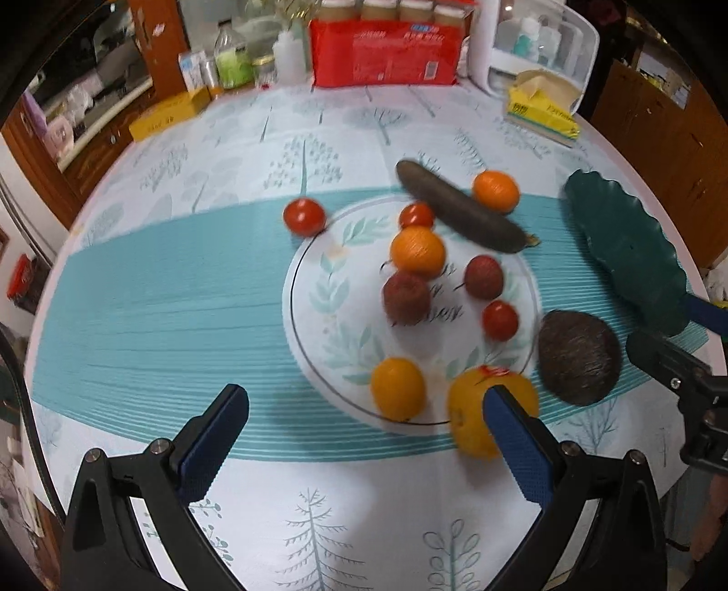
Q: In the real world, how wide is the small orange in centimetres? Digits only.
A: 3.0
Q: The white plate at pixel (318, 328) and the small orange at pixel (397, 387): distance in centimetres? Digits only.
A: 7.3
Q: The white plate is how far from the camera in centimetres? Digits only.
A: 19.1
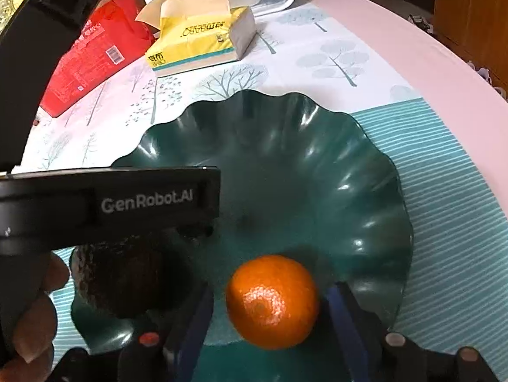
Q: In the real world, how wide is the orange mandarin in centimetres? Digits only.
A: 4.3
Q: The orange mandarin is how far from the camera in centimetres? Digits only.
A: 11.0
